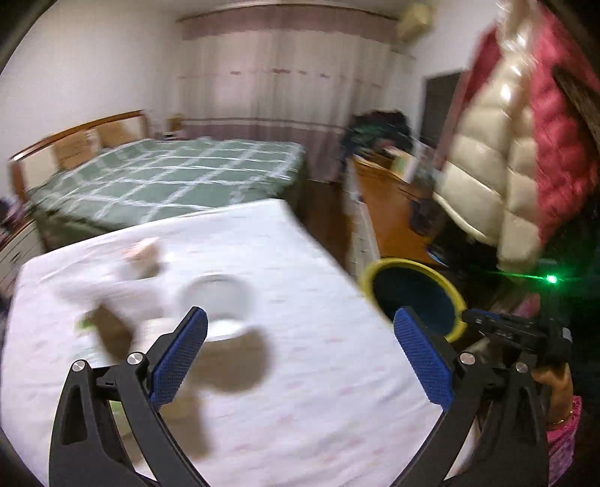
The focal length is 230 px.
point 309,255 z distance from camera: 388mm.
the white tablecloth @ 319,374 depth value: 219mm.
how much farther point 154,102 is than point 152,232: 1879mm.
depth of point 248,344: 242mm.
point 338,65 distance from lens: 2171mm.
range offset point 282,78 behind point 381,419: 2164mm.
